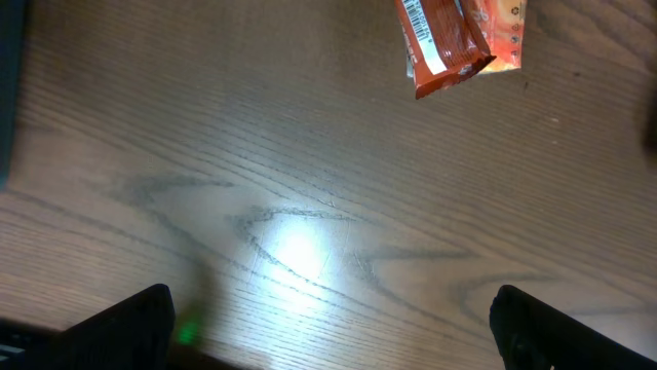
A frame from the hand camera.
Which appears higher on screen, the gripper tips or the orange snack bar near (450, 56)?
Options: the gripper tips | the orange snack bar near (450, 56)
the orange snack bar near (450, 56)
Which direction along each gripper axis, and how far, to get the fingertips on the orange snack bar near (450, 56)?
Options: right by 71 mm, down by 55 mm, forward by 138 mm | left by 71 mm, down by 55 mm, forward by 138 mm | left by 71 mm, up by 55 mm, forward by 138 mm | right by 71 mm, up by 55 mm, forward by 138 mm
right by 71 mm, up by 55 mm, forward by 138 mm
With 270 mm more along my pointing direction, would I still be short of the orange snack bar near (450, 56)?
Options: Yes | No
No
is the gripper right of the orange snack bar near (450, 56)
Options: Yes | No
No
